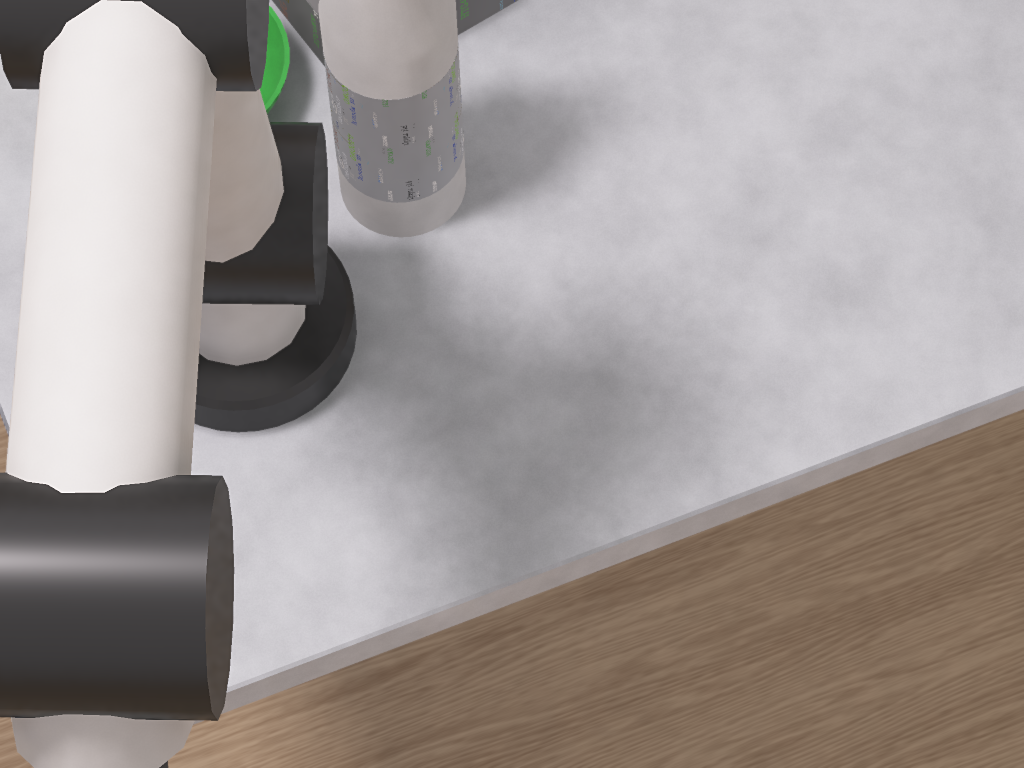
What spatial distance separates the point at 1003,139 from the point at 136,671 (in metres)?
0.837

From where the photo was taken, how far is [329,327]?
1822 mm

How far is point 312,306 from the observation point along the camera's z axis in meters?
1.829

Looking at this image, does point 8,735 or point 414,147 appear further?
point 8,735

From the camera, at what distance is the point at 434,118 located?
1790mm

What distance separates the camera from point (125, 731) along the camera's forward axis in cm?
129.7

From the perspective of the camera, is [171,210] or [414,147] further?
[414,147]

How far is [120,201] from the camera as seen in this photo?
52.06 inches

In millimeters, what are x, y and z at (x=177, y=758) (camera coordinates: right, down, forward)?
(-276, 310, 2613)

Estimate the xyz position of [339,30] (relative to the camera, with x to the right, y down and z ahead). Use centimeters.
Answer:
(-9.4, -19.3, 172.5)

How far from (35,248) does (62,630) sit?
176 millimetres

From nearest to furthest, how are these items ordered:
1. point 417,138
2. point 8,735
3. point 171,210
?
point 171,210 < point 417,138 < point 8,735

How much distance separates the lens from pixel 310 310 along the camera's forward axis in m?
1.827

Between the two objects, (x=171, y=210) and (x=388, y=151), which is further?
(x=388, y=151)

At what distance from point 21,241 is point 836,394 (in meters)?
0.494

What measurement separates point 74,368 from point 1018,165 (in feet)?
2.591

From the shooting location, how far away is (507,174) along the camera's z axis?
1.909m

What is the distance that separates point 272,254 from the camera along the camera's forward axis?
1.692m

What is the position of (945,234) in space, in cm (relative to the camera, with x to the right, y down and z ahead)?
(25.8, -8.9, 188.5)

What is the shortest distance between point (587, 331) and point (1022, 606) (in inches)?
36.22

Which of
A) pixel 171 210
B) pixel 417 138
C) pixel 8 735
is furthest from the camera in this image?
pixel 8 735

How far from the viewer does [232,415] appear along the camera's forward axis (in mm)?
1808

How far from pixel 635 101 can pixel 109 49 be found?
2.085 feet
